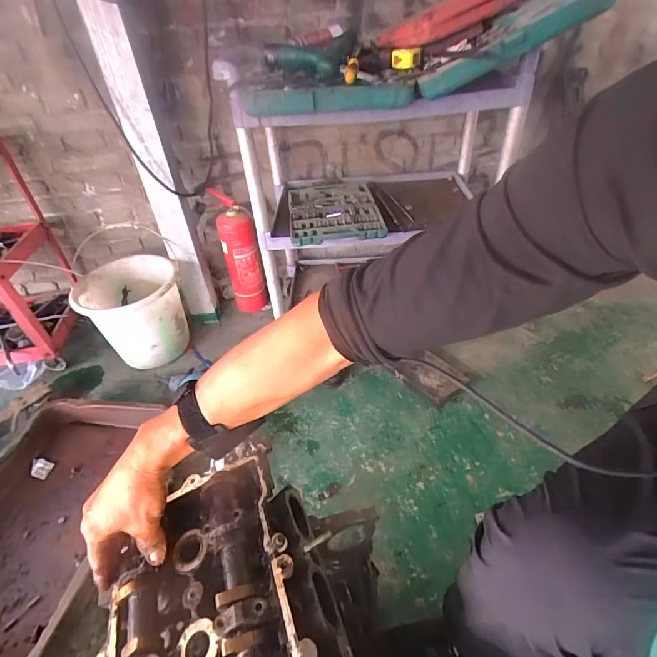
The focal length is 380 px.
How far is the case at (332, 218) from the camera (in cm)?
124.8
